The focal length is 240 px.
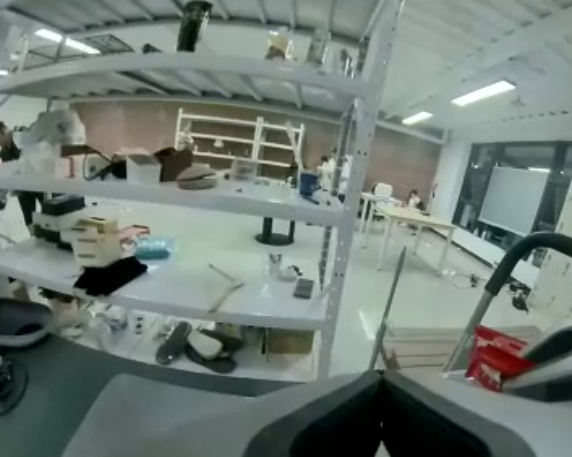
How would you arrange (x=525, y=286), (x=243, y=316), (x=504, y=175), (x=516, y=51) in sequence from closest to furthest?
(x=243, y=316)
(x=516, y=51)
(x=525, y=286)
(x=504, y=175)

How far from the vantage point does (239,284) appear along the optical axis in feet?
3.669

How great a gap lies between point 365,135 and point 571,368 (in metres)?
0.747

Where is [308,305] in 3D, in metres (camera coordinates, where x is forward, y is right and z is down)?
(0.998, 0.084, 0.319)

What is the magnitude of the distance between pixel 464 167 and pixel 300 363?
521.9 cm

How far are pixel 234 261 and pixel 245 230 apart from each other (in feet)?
8.218

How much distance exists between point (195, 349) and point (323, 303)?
701 millimetres

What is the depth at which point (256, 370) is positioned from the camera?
1145 mm

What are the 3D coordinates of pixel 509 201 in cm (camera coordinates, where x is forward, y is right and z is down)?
(321.2, 395.7, -59.8)

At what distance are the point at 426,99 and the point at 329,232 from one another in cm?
379.8

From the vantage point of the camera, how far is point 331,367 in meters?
1.400

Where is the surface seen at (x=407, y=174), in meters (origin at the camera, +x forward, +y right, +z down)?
(4.695, 2.488, -1.213)

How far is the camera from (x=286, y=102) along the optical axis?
1.238 m

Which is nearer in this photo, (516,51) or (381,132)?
(516,51)

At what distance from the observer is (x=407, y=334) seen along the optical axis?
153.2cm

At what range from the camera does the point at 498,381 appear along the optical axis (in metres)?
0.144

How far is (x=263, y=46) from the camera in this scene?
341.9cm

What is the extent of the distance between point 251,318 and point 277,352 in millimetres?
486

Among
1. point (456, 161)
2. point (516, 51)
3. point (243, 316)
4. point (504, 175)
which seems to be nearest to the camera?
point (243, 316)

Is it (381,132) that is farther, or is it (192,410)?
(381,132)

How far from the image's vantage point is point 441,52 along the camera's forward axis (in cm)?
218.8

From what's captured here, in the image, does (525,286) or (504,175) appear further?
(504,175)

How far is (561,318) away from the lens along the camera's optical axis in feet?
4.827
